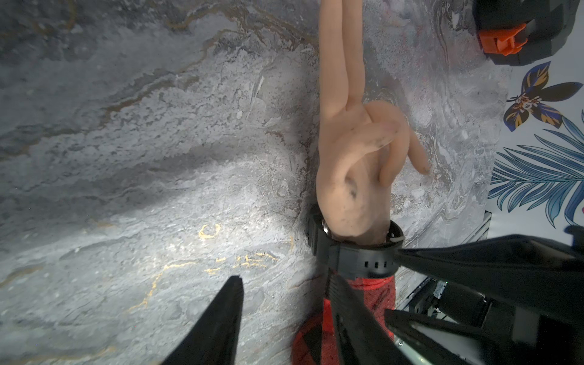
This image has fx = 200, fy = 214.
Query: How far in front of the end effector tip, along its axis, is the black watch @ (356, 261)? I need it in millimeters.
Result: 49 mm
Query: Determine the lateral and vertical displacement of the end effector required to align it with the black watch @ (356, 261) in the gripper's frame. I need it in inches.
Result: 2.1 in to the right / 1.6 in down
